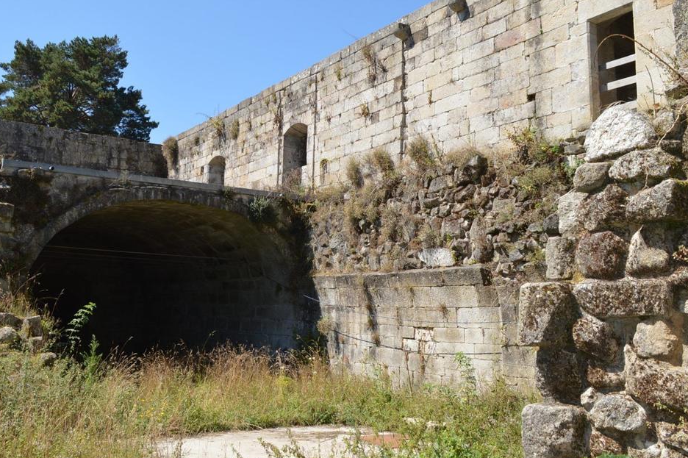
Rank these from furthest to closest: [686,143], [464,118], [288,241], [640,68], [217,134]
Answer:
[217,134], [288,241], [464,118], [640,68], [686,143]

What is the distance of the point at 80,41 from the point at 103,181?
74.9 feet

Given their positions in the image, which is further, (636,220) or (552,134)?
(552,134)

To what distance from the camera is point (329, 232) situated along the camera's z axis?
12078 millimetres

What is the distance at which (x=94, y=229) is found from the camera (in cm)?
1428

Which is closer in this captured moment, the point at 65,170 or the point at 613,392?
the point at 613,392

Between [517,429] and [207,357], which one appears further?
[207,357]

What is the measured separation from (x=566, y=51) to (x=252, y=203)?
6.13 m

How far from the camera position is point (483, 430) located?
6277 mm

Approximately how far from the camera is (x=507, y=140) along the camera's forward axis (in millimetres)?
9225

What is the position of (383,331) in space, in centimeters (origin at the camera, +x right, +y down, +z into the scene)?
(62, 163, 1048)

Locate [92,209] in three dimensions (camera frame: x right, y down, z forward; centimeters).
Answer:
(-421, -33, 1069)

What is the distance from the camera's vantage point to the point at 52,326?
896 cm

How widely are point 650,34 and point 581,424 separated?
6.18m

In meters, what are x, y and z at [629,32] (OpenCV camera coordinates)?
(3.75, -2.58, 8.64)

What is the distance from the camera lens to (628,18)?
867cm

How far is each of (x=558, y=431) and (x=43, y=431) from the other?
458 centimetres

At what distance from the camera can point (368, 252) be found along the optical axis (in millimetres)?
11088

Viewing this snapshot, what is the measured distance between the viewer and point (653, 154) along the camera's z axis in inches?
117

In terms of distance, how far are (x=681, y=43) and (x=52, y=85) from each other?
29.6 m

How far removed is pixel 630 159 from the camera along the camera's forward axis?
3051mm

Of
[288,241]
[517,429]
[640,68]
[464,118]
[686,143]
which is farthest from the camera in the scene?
[288,241]

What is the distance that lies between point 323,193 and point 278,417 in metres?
5.10
